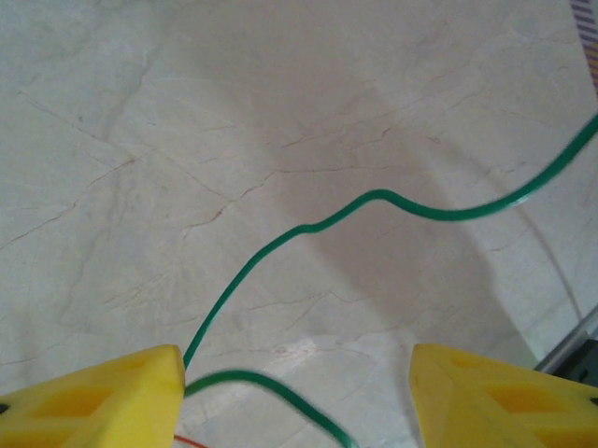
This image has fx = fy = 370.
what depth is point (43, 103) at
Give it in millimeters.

178 mm

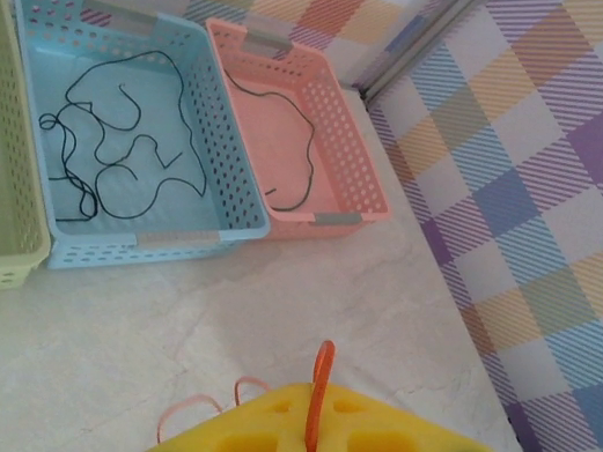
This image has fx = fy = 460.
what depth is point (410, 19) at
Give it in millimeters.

800 mm

